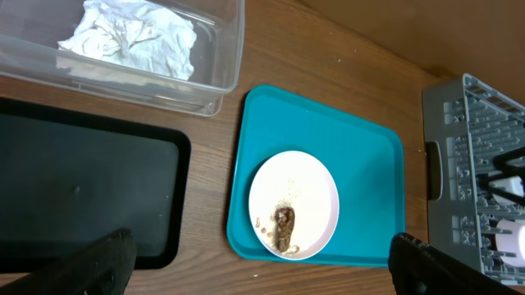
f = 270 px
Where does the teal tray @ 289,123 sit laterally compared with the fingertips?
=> Close to 1.9 in to the right.
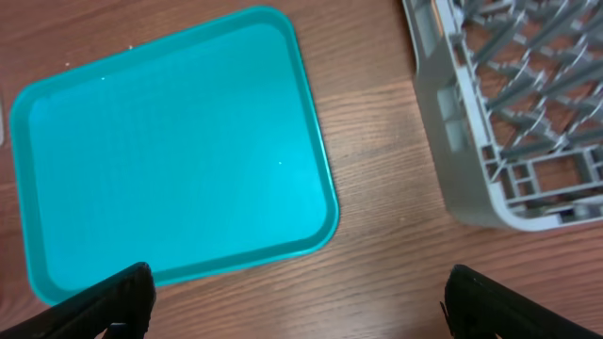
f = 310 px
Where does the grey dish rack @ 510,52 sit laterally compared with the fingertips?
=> Close to 8.9 in to the right.
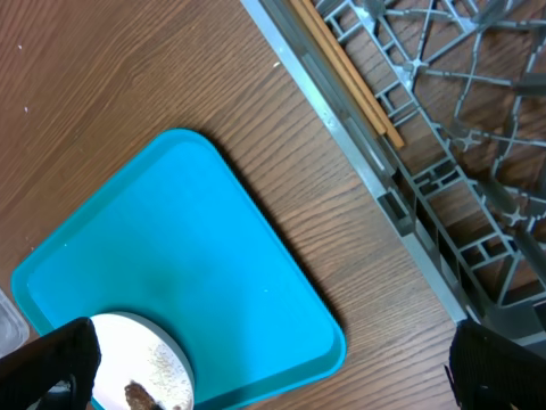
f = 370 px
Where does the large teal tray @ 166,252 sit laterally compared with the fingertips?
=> Close to 4.9 in to the left.
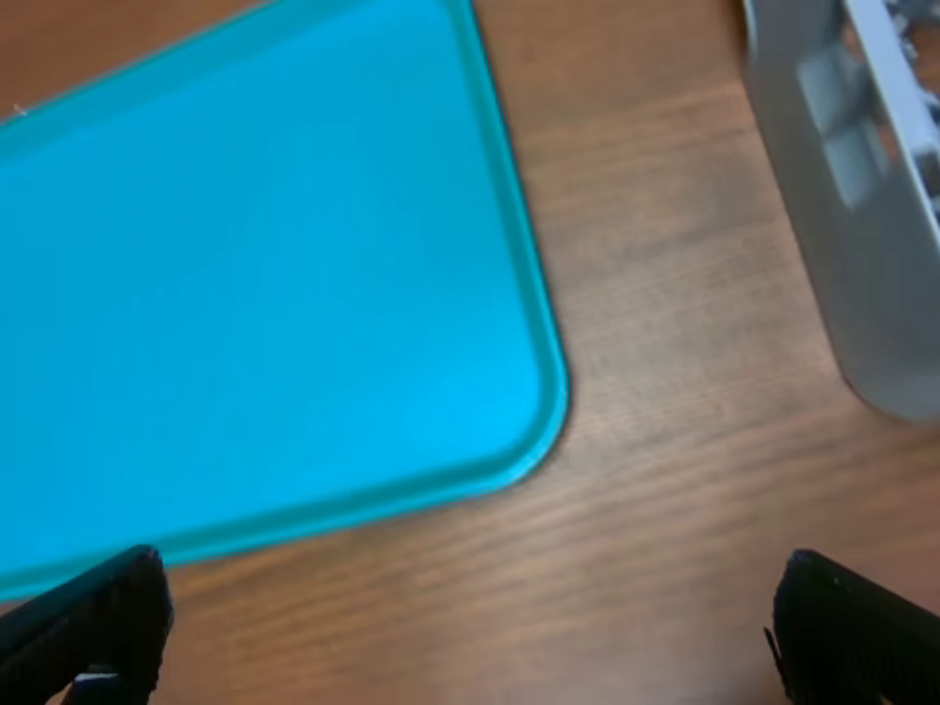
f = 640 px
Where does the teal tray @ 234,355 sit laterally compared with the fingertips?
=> Close to 5.3 in to the left.
